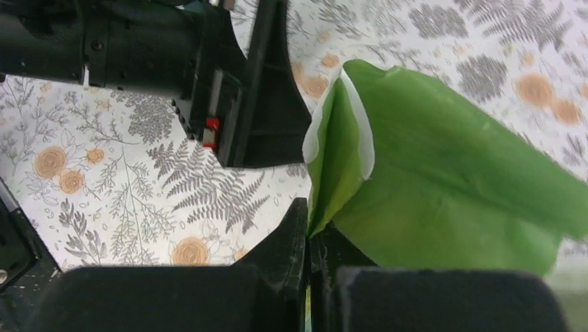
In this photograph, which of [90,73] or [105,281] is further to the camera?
[90,73]

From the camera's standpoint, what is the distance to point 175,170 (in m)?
0.416

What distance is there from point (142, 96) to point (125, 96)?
2.2cm

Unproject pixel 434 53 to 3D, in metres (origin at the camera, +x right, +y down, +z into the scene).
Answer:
(0.170, -0.137, 0.421)

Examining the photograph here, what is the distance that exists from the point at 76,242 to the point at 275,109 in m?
0.318

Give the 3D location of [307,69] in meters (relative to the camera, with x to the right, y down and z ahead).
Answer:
(0.017, -0.118, 0.435)

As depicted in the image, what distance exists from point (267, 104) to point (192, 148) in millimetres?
230

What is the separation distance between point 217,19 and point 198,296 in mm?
198

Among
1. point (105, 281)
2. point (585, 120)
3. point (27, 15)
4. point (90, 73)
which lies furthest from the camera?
point (585, 120)

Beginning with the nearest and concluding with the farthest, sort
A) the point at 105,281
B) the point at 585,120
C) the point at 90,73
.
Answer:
the point at 105,281, the point at 90,73, the point at 585,120

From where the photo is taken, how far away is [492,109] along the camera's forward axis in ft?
1.285

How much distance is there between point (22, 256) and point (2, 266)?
2.2cm

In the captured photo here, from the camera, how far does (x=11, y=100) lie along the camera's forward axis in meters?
0.473

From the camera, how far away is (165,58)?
0.207 metres

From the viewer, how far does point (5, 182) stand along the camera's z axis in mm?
438

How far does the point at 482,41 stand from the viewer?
418mm

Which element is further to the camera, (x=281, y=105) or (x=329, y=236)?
(x=281, y=105)

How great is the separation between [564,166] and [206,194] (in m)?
0.389

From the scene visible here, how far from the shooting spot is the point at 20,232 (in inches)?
16.25

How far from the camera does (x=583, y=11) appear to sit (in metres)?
0.415

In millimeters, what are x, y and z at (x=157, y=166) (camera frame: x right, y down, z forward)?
(-158, 1, 420)

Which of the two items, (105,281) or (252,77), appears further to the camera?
(252,77)

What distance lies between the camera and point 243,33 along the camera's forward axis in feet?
1.518
